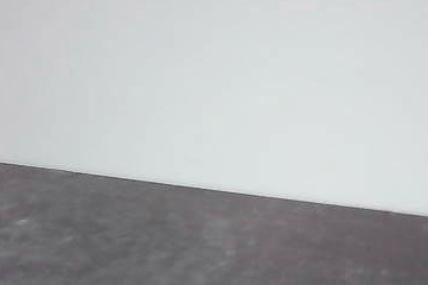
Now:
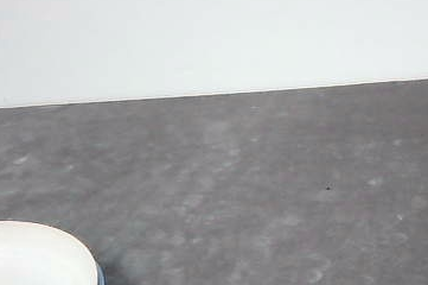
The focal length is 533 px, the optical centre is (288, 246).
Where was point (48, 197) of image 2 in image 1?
[41, 266]
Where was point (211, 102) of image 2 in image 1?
[215, 198]
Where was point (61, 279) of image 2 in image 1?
out of view
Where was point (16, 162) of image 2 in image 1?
[16, 222]
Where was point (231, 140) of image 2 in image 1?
[229, 240]
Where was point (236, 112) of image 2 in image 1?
[237, 212]
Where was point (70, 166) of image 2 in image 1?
[69, 237]
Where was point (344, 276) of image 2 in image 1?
out of view
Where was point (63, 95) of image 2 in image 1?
[74, 164]
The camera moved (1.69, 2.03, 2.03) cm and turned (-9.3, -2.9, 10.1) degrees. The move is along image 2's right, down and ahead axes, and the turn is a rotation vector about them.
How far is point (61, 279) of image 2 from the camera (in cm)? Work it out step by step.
Same point in image 1: out of view, so can't triangulate
Estimated depth ≈ 36.7 cm
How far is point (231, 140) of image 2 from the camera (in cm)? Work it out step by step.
Same point in image 1: (229, 240)
Lens distortion: small
Without the rotation = (229, 240) rotated by (9.3, 2.9, -10.1) degrees = (248, 161)
Shift in y = 161 - 140 = 21 px
Pixels from centre = 161 - 246 = -85 px
Depth = (focal length × move down - pixels from centre × move ahead) / shift = (533 × 2.03 - (-85) × 2.03) / 21 = (1081.99 - (-172.55)) / 21 = 1254.54 / 21 = 59.7 cm
